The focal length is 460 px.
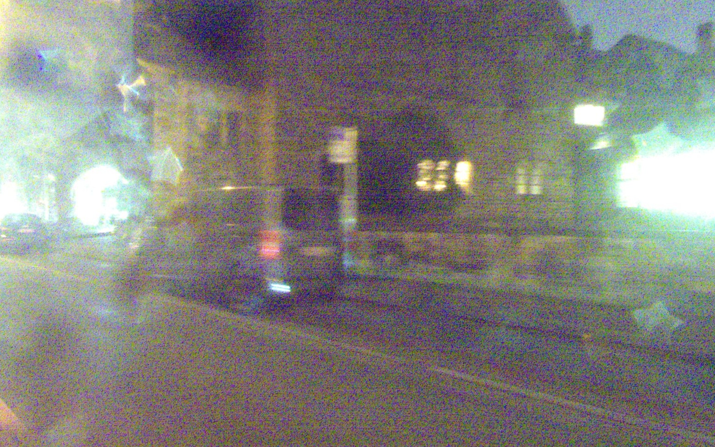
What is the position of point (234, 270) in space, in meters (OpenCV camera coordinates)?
(-1.81, 0.66, 6.76)

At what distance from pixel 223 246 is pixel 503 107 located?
62.9 feet

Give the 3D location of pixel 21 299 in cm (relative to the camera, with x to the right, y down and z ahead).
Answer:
(-586, 130, 795)

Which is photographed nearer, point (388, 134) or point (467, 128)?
point (388, 134)

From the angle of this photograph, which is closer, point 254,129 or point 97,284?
point 97,284

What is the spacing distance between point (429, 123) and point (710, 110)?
55.4ft

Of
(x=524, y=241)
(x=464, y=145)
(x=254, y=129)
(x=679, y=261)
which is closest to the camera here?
(x=679, y=261)

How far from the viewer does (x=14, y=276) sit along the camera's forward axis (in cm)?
1125

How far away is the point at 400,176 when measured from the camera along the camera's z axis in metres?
17.9

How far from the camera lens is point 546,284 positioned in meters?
7.63

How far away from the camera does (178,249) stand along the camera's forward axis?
775cm

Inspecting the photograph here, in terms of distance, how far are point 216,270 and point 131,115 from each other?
3988 cm

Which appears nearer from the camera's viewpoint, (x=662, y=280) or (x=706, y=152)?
(x=662, y=280)

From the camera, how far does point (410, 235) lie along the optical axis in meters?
9.27

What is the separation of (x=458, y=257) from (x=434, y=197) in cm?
838

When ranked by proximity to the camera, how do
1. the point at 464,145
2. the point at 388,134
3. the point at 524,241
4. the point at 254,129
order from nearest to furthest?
1. the point at 524,241
2. the point at 388,134
3. the point at 254,129
4. the point at 464,145

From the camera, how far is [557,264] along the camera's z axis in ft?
25.8

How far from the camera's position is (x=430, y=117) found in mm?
18547

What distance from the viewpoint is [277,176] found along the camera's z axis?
17.9 m

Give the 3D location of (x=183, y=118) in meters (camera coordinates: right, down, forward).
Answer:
(-7.55, -4.42, 19.65)

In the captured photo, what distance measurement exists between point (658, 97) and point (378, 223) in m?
29.1

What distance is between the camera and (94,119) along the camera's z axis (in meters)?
38.8

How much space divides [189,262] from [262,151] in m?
12.7
